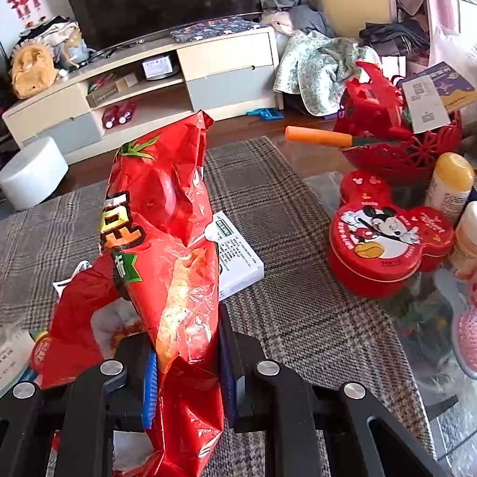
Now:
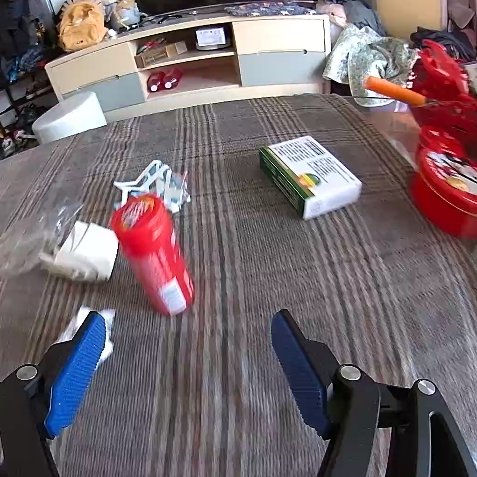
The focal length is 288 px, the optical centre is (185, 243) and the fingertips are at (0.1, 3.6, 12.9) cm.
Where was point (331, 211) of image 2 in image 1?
[237, 293]
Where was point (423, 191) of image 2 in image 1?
[335, 259]
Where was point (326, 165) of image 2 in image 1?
[232, 248]
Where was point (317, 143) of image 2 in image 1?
[227, 219]
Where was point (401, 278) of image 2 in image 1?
[299, 356]
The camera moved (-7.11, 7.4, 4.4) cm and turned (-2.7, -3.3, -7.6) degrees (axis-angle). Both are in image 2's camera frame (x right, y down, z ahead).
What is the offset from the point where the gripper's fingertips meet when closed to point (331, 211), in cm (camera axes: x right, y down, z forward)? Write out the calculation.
Match in image 1: (237, 293)
Lens distortion: too large to triangulate
Depth ≈ 23.8 cm
Right of the camera ≈ 13.3 cm
Down from the camera ≈ -3.0 cm
Offset = (right, down, depth) − fingertips = (13.3, -3.0, 23.8) − (0.1, 3.6, 12.9) = (13.2, -6.6, 10.9) cm
Between the fingers? no
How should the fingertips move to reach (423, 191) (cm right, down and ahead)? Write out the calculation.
Match in image 1: (335, 259)
Lens distortion: too large to triangulate
Depth ≈ 20.4 cm
Right of the camera ≈ 23.0 cm
Down from the camera ≈ -5.1 cm
Offset = (right, down, depth) − fingertips = (23.0, -5.1, 20.4) − (0.1, 3.6, 12.9) = (22.9, -8.7, 7.5) cm
Between the fingers? no
